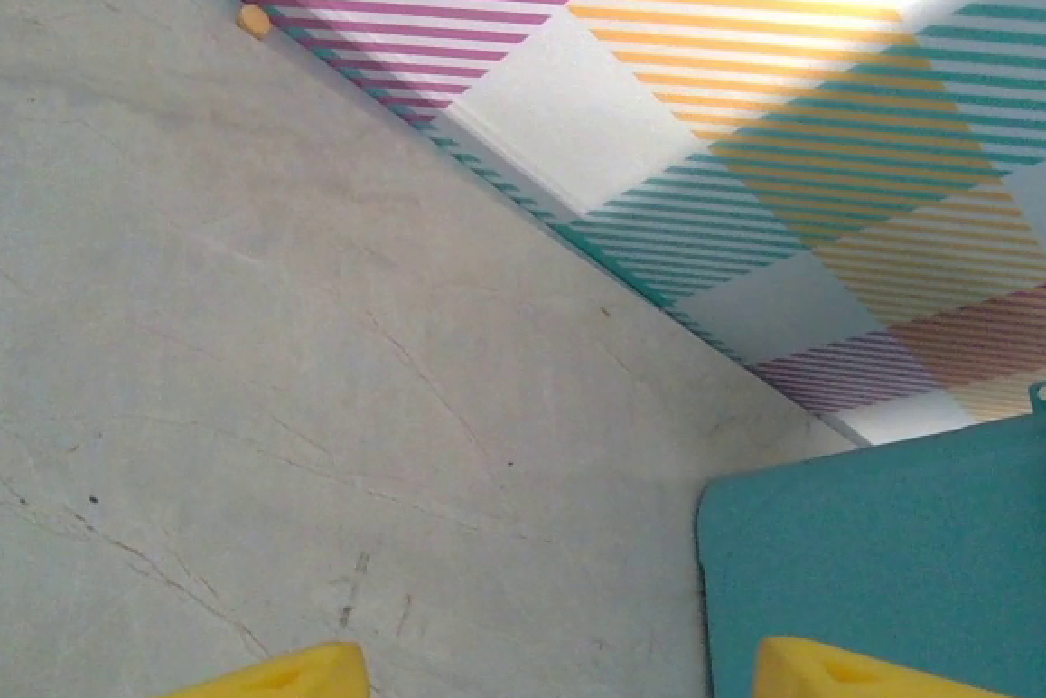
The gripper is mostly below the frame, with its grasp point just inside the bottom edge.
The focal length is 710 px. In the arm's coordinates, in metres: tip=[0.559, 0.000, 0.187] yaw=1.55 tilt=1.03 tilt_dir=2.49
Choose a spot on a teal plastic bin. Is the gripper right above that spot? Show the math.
Teal plastic bin: pixel (971, 556)
Spot straight below the gripper: (171, 655)
Gap right in the image ≈ 0.230 m
Gap up in the image ≈ 0.033 m
Image right, in the arm's axes = (cos(yaw), sin(yaw)) = (cos(1.55), sin(1.55)) = (0.021, 1.000)
Image up, in the arm's axes = (-sin(yaw), cos(yaw)) = (-1.000, 0.021)
Move = gap right · image right + gap up · image up = 0.230 · (0.021, 1.000) + 0.033 · (-1.000, 0.021) = (-0.028, 0.231) m
Goal = tip + move = (0.559, 0.000) + (-0.028, 0.231) = (0.531, 0.231) m
Length of the move = √((-0.028)² + 0.231²) = 0.233 m
Lined up (within 0.02 m)? 0.233 ≥ 0.02, so no
